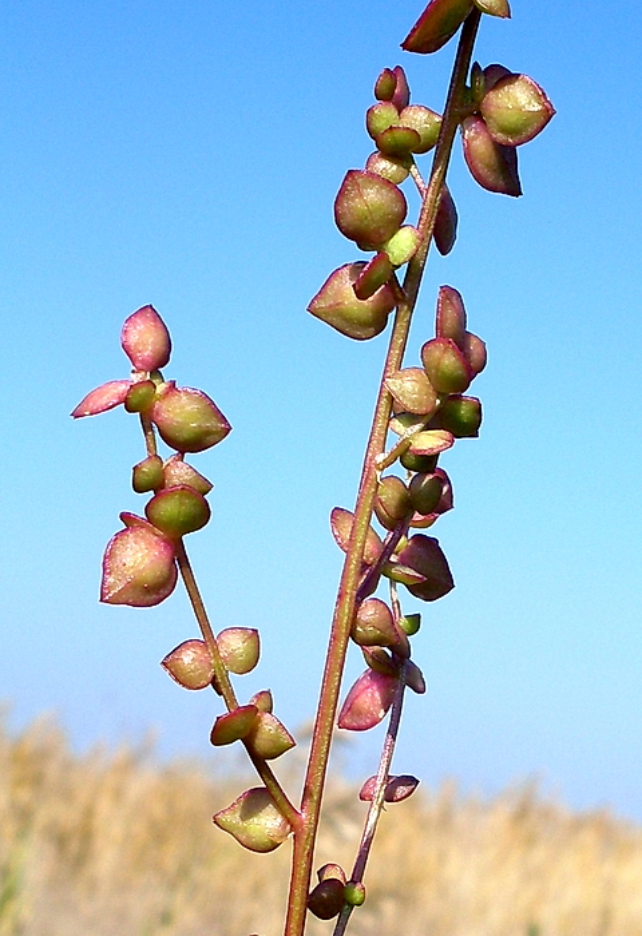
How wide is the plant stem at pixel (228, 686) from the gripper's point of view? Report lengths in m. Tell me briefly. Around 0.001 m across.
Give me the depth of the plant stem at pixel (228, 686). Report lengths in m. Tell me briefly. It's roughly 0.126 m from the lens.
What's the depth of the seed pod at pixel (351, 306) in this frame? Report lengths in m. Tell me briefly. The camera is 0.124 m from the seed pod at pixel (351, 306).
